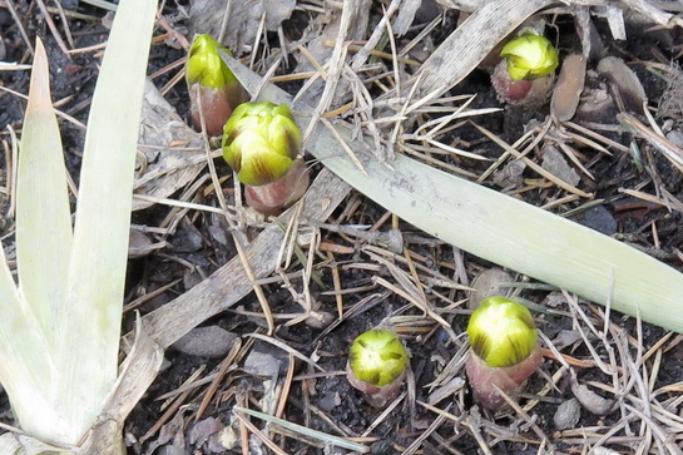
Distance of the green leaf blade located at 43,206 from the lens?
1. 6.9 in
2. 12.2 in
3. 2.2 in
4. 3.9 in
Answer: 2. 12.2 in
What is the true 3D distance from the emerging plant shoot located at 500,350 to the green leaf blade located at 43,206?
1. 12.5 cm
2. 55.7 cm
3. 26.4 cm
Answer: 1. 12.5 cm
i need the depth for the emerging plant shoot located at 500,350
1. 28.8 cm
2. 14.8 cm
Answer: 1. 28.8 cm
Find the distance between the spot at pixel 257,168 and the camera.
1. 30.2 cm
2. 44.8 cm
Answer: 1. 30.2 cm
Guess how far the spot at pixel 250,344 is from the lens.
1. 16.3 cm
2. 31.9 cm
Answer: 2. 31.9 cm
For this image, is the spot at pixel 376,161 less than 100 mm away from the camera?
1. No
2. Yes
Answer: 1. No
